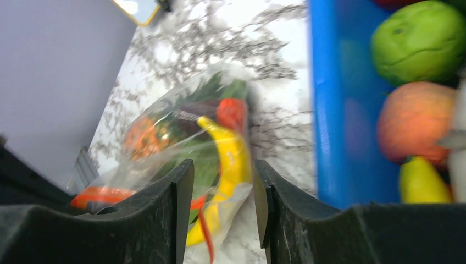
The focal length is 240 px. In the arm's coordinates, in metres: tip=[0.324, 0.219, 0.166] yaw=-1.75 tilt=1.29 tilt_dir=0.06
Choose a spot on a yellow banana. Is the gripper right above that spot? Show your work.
Yellow banana: at (232, 146)
Where the gripper would land: (315, 184)
Offset right in the image ≈ -0.059 m
Offset up in the image ≈ 0.039 m
Image right, in the arm's axes = (cos(yaw), sin(yaw)) = (cos(-1.75), sin(-1.75)) = (-0.178, -0.984)
Image up, in the arm's axes = (-sin(yaw), cos(yaw)) = (0.984, -0.178)
Move = offset right * image right + offset up * image up = -0.059 * (-0.178, -0.984) + 0.039 * (0.984, -0.178) = (0.049, 0.051) m
Target = tip + move = (0.324, 0.219) + (0.049, 0.051) = (0.373, 0.270) m
Length of the move = sqrt(0.049^2 + 0.051^2) = 0.071 m
Lined up (within 0.02 m)? 0.071 >= 0.02, so no
